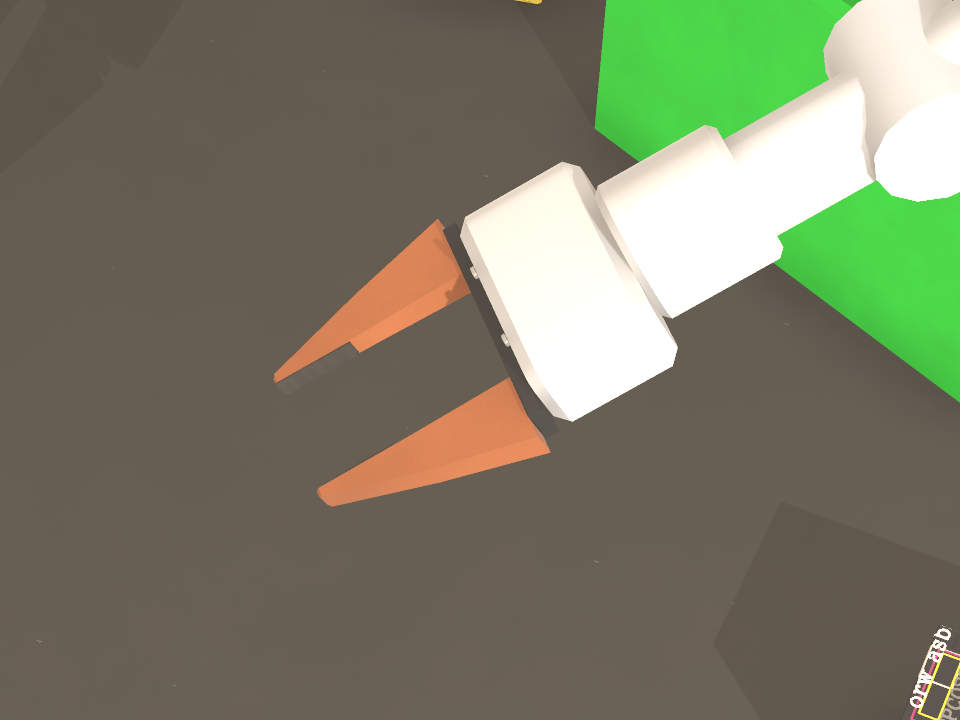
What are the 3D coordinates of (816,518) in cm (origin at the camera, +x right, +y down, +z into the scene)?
(15.5, 7.3, 119.3)

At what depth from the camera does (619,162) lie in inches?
52.86

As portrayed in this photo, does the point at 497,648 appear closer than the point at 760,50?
Yes

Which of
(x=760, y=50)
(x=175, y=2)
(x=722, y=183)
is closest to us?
(x=722, y=183)

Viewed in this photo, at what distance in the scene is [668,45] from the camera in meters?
1.27

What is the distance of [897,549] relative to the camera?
1.18 metres

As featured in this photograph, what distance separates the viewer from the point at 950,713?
1.04 m

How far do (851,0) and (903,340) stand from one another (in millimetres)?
260

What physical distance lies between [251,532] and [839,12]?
355mm

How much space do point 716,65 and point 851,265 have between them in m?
0.12

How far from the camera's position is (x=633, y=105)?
1.32 meters

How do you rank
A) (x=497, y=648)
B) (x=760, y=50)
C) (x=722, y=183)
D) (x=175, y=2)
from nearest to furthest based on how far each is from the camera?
1. (x=722, y=183)
2. (x=497, y=648)
3. (x=760, y=50)
4. (x=175, y=2)

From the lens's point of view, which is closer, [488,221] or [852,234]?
[488,221]

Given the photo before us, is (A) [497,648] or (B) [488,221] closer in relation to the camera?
(B) [488,221]

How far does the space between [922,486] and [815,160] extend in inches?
12.54

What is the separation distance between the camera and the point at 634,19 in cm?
128.3

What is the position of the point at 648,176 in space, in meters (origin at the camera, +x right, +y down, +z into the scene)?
(0.061, -0.067, 0.938)

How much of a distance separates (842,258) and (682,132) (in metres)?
0.11

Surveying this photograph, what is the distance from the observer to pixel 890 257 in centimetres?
122.5

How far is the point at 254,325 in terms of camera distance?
4.132ft

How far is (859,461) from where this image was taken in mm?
1216

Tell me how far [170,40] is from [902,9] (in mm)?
561

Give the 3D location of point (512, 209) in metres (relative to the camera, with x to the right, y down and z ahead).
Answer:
(0.012, -0.056, 0.964)
